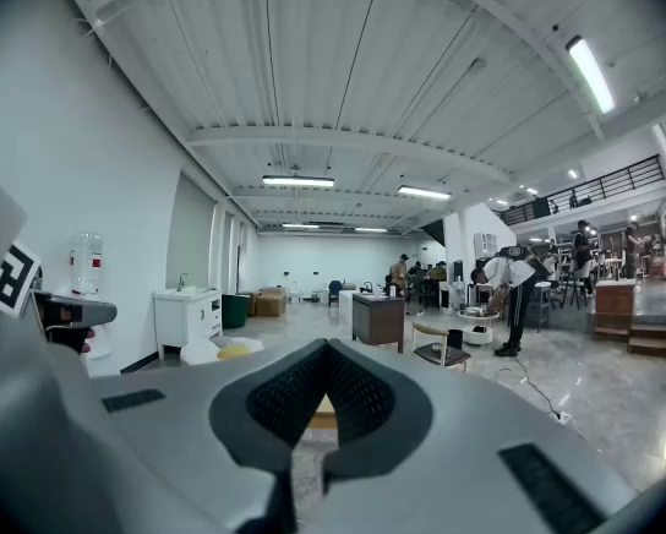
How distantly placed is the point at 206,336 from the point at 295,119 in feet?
9.558

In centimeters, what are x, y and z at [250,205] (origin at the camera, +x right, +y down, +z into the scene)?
(-212.4, -155.9, 430.4)

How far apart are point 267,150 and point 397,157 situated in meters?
2.008

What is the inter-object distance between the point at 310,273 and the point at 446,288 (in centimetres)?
359.9

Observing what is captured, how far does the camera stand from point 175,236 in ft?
7.162

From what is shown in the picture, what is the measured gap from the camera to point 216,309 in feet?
8.067

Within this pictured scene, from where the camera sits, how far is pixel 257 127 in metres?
1.788

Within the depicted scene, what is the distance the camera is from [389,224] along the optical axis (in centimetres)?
499.3

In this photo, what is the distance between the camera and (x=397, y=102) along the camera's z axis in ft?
4.827

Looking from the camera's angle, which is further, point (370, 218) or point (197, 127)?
point (370, 218)

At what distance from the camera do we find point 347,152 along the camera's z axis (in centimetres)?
245.2

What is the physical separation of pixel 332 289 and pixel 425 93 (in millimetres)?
4764

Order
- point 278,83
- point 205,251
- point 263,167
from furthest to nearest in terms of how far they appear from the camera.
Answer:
point 205,251 → point 263,167 → point 278,83

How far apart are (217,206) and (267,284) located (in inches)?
100.54

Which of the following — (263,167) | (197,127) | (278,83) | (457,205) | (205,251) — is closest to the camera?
(278,83)

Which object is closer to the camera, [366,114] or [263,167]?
[366,114]

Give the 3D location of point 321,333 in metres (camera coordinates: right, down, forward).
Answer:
(-0.204, 1.192, 3.218)

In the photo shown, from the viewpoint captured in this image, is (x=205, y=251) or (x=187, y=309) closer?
(x=187, y=309)

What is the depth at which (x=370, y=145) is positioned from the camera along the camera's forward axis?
79.33 inches

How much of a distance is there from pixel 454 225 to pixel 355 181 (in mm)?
3288

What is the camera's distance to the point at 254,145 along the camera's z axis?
217.2cm

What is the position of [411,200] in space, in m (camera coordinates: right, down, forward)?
(1.924, -1.590, 4.082)

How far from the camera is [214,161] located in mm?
2415
